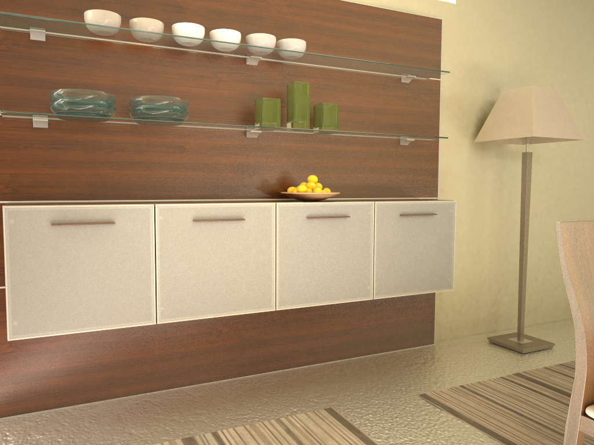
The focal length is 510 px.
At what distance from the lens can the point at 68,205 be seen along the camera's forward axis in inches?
87.9

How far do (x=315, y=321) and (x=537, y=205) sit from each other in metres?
2.14

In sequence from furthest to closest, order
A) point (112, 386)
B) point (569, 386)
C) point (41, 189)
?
point (569, 386) → point (112, 386) → point (41, 189)

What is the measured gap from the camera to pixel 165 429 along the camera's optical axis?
237 centimetres

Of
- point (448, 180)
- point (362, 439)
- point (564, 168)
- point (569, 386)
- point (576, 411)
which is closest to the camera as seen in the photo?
point (576, 411)

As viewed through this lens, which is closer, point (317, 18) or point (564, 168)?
point (317, 18)

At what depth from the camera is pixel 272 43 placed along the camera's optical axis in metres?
2.73

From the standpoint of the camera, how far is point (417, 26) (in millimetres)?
3407

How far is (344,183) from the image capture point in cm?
324

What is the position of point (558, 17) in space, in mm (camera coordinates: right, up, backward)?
(2065, 1622, -4056)

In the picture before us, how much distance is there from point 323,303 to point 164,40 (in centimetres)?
159

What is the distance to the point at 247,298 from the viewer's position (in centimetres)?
263

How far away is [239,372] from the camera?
3004 mm

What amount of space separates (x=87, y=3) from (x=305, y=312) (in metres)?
2.06

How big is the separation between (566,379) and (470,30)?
7.89ft

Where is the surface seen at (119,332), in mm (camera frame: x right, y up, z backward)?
(-926, -577, -2687)

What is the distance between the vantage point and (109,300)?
233 centimetres

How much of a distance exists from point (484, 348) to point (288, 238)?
1792 mm

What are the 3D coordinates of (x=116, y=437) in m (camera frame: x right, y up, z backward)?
(-0.80, -0.96, -2.29)

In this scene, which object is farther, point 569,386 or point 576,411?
point 569,386

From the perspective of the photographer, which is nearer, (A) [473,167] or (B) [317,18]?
(B) [317,18]

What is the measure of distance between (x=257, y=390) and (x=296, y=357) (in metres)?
0.41

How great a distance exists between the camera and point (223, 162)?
2876 millimetres
